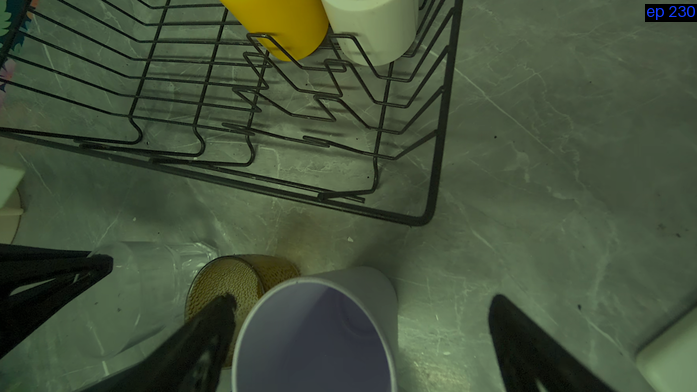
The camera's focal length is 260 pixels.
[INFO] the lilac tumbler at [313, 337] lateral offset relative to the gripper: 31mm left.
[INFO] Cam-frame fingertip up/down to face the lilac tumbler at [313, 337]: Down.
